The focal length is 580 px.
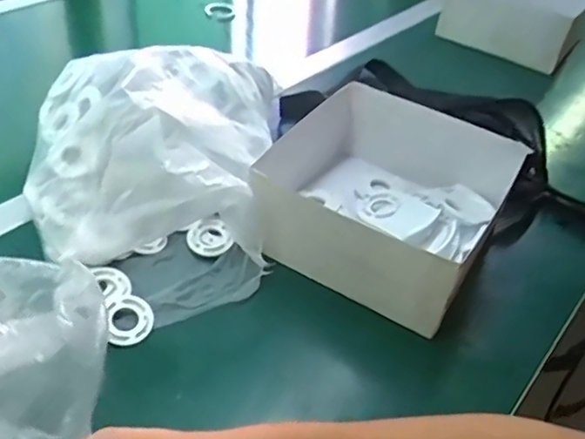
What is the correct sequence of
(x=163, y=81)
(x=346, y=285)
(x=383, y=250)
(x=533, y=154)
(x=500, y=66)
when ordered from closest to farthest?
(x=383, y=250) < (x=346, y=285) < (x=163, y=81) < (x=533, y=154) < (x=500, y=66)

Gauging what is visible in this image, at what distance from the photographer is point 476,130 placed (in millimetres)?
597

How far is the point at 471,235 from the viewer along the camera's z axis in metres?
0.58

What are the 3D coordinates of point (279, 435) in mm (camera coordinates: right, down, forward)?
(-8, 129, 350)

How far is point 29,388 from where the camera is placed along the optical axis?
1.026 feet

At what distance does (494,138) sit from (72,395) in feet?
1.52

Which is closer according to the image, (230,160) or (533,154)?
(230,160)

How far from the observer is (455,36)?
1.16m

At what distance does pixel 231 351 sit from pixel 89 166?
224mm

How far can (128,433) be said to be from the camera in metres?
0.35

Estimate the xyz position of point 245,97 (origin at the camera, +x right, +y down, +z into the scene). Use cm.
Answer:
(-5.1, -13.1, 62.5)

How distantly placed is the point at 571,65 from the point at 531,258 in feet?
1.82

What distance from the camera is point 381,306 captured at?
0.52 m

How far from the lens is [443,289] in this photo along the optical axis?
1.542ft

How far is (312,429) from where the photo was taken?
1.185ft

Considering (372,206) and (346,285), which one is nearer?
(346,285)

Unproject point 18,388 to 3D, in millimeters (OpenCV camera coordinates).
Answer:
(-145, 90, 310)

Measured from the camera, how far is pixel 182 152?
1.683ft

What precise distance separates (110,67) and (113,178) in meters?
0.15

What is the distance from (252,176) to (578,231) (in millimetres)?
364

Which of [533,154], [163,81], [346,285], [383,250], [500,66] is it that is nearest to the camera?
[383,250]

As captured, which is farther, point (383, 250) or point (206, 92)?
point (206, 92)

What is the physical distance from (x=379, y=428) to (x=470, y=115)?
0.50m
